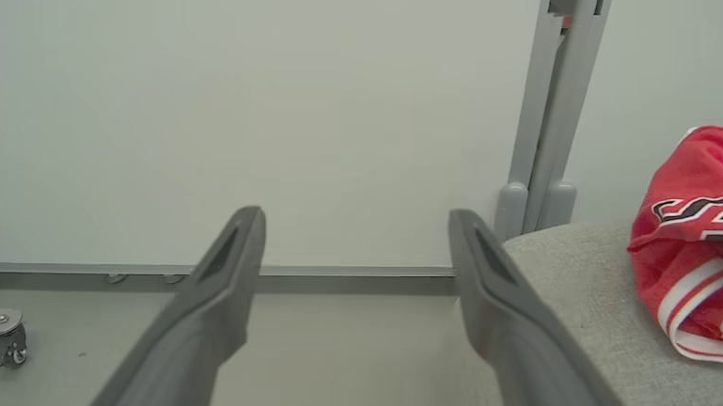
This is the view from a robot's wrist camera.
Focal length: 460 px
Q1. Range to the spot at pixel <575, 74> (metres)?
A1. 0.590

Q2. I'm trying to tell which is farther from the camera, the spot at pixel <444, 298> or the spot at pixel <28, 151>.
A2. spot at pixel <444, 298>

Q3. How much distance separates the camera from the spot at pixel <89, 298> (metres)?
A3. 0.795

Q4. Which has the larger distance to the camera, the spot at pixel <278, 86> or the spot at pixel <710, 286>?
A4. spot at pixel <278, 86>

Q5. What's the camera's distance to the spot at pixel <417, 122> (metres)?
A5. 0.620

